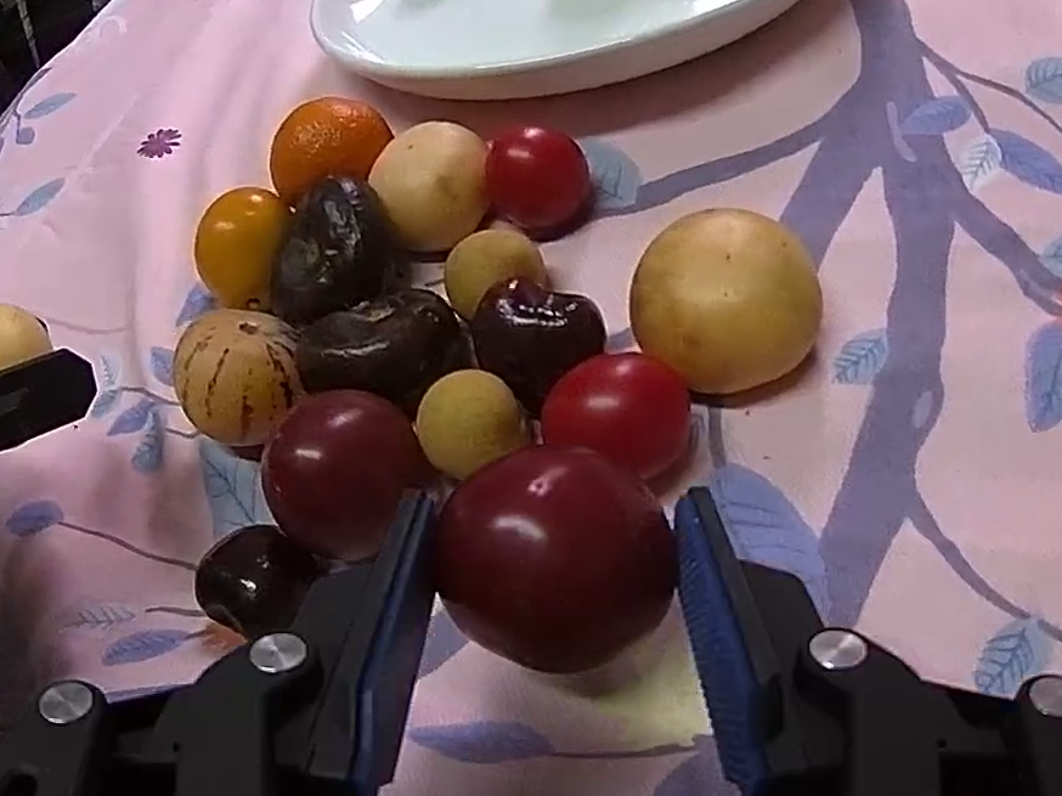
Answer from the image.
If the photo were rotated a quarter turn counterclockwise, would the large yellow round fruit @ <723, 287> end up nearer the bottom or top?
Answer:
top
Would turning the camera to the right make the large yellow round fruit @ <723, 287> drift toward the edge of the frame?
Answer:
no
